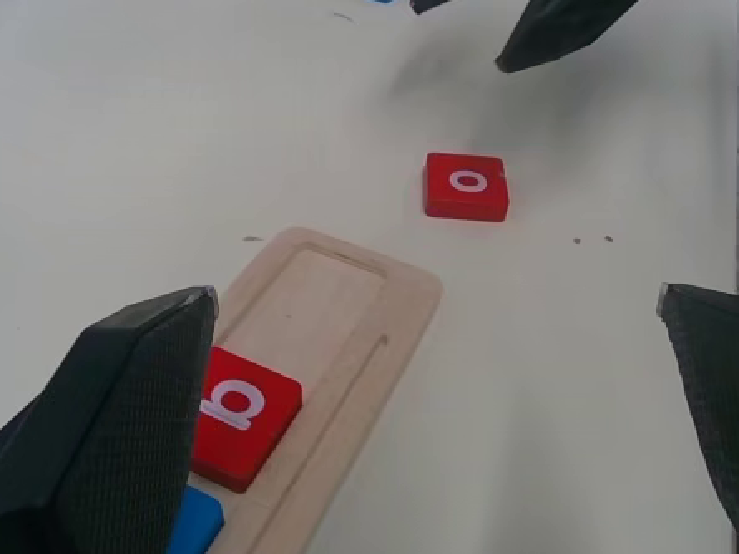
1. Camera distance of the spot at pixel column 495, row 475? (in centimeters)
The spot at pixel column 495, row 475 sits about 17.6 centimeters away.
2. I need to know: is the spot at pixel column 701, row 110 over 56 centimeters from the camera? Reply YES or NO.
NO
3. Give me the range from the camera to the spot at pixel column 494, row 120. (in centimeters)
29.9 centimeters.
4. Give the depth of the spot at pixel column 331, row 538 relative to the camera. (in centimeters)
16.3 centimeters from the camera.
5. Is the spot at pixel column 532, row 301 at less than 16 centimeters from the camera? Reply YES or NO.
NO
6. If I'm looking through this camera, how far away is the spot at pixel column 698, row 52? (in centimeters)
36.6 centimeters or so.
